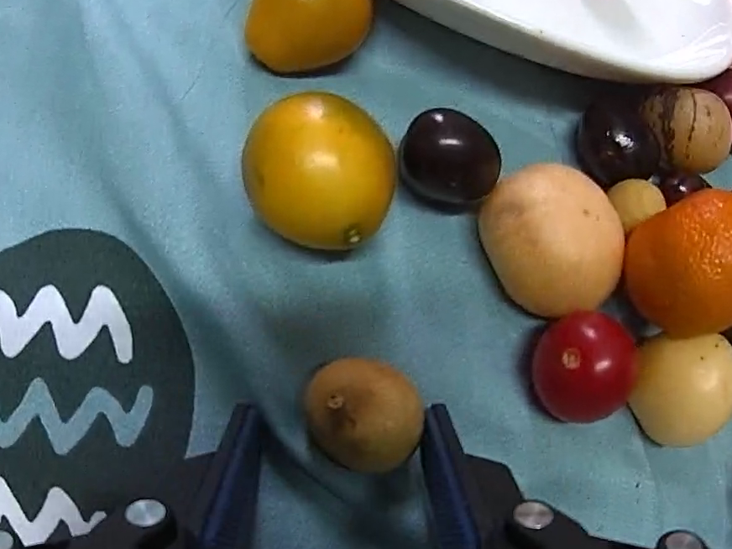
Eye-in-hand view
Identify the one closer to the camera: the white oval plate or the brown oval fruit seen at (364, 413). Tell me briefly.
The brown oval fruit, I think.
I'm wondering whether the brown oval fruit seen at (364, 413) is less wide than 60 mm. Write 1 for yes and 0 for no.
1
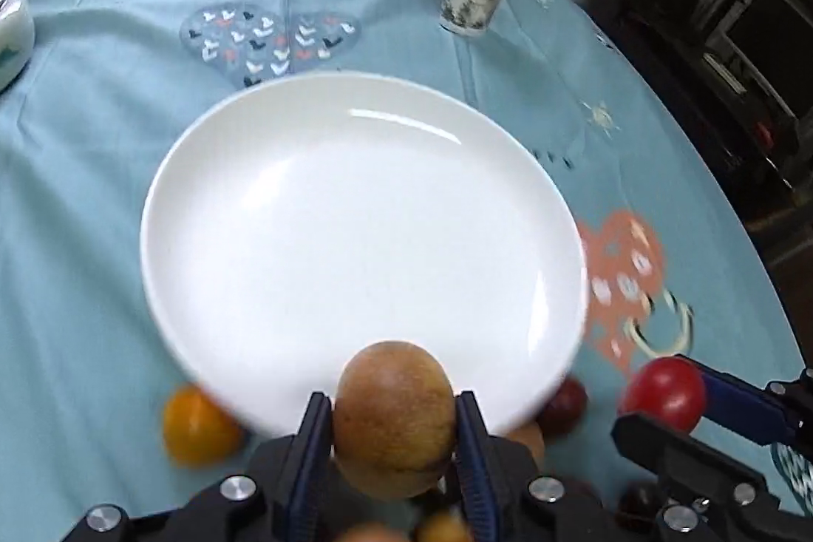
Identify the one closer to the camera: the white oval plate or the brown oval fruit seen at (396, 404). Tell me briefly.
The brown oval fruit, I think.
